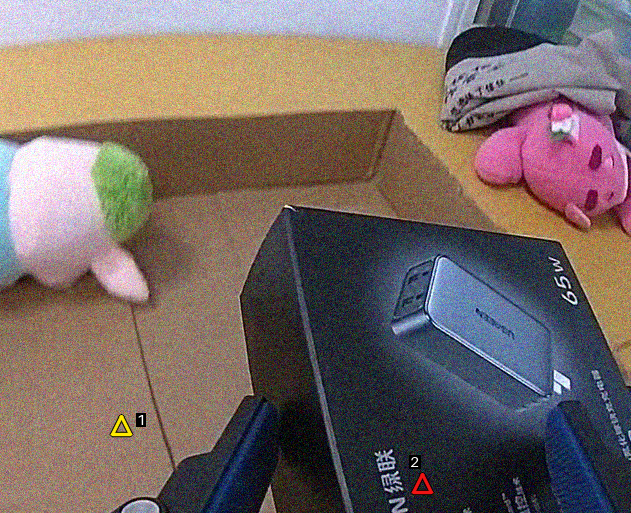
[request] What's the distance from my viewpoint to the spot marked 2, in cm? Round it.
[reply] 9 cm
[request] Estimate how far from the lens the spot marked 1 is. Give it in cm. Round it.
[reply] 28 cm
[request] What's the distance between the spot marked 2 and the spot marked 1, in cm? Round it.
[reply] 24 cm
